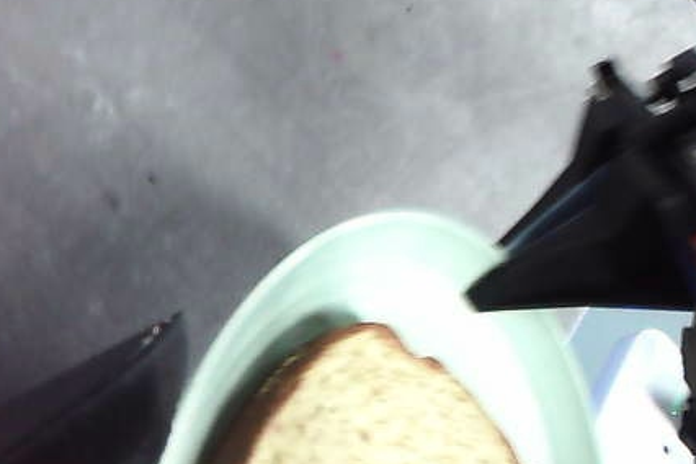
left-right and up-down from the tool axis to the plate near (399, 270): left 0.012m, down 0.032m
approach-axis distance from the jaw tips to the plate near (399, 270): 0.089m
